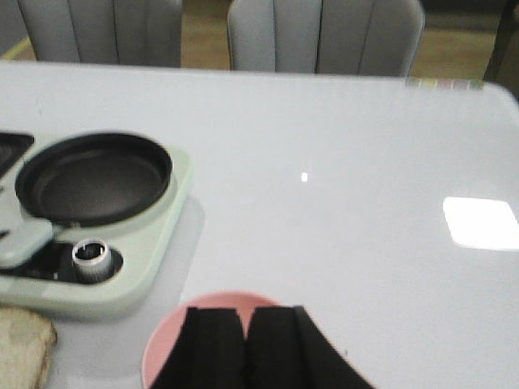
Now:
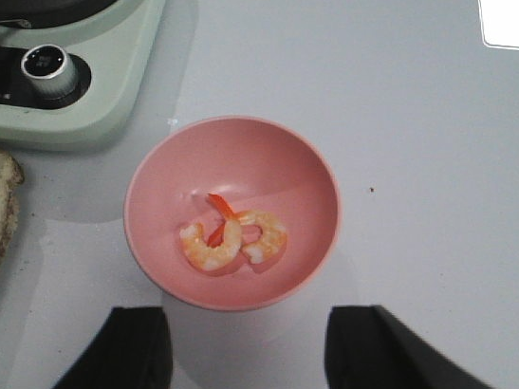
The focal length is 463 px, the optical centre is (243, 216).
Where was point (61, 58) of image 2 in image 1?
[102, 249]
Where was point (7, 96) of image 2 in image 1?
[55, 276]
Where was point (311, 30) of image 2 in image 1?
[290, 231]
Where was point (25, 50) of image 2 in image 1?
[75, 243]
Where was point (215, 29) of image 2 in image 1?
[217, 229]
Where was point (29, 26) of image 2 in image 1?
[79, 225]
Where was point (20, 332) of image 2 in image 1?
out of view
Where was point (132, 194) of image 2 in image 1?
[146, 350]
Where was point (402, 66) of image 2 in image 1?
[360, 258]
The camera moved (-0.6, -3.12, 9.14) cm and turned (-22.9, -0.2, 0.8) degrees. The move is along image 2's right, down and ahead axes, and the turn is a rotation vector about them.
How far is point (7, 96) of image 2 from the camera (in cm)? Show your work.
Same point in image 1: (55, 276)
Lens distortion: small
With the camera's turn undone = (55, 276) rotated by (22.9, 0.2, -0.8) degrees = (51, 90)
Parallax in x = 51 - 7 = 44 px
Pixels from centre = 51 - 243 = -192 px
Depth = (focal length · move right - pixels from centre · move ahead) / parallax = (463 · (-0.6) - (-192) · 9.14) / 44 = (-277.8 - (-1754.88)) / 44 = 1477.08 / 44 = 33.6 cm
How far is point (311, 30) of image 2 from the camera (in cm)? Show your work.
Same point in image 1: (290, 231)
Lens distortion: small
With the camera's turn undone = (290, 231) rotated by (22.9, 0.2, -0.8) degrees = (294, 37)
Parallax in x = 294 - 311 = -17 px
Pixels from centre = 294 - 243 = 51 px
Depth = (focal length · move right - pixels from centre · move ahead) / parallax = (463 · (-0.6) - 51 · 9.14) / (-17) = (-277.8 - 466.14) / (-17) = -743.94 / (-17) = 43.8 cm
